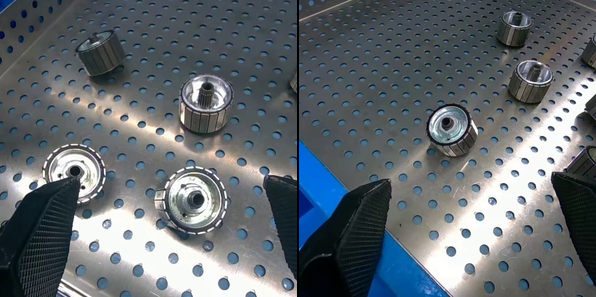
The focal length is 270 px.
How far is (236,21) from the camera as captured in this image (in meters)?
0.280

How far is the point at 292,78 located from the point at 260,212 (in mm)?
120

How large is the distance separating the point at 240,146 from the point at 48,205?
171 millimetres

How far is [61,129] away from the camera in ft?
0.743

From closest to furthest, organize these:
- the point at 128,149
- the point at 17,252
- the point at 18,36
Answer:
the point at 17,252
the point at 128,149
the point at 18,36

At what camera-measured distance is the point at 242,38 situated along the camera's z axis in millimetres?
268

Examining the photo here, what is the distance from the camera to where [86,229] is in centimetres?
18.6

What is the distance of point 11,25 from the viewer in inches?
10.01

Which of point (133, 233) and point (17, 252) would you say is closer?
point (17, 252)

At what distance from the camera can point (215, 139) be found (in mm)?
217

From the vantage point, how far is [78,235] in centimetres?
18.4

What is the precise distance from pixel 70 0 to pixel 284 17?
0.229 metres

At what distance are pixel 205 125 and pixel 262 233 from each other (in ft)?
0.276

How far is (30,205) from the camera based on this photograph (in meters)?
0.073

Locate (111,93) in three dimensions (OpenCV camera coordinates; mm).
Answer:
(-33, -49, 243)

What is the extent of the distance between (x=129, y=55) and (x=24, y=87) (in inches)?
4.05

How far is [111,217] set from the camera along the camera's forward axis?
189 mm

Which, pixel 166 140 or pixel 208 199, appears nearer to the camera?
pixel 208 199

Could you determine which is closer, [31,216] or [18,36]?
[31,216]

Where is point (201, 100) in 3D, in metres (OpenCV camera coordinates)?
(0.039, -0.036, 0.204)

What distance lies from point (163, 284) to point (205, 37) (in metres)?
0.225

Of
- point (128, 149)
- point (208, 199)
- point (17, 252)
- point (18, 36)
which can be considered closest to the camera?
point (17, 252)

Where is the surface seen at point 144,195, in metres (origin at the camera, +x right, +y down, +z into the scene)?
(-0.003, 0.034, 0.196)
